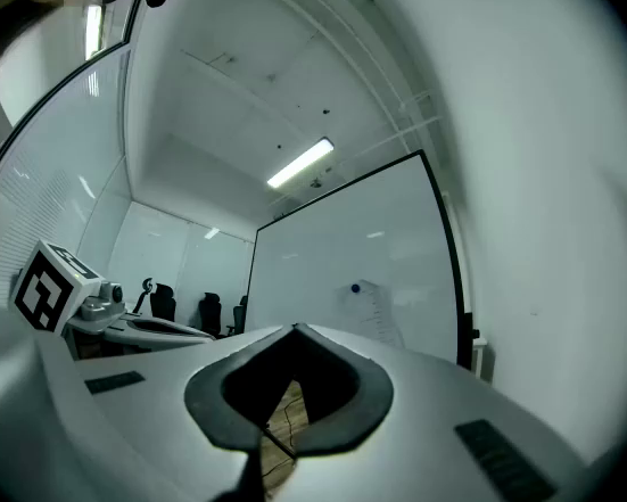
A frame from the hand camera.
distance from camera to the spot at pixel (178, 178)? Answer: Close to 2.54 m.
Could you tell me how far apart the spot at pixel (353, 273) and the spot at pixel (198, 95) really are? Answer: 3.14 m or so.
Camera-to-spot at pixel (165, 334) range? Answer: Maybe 0.11 m.
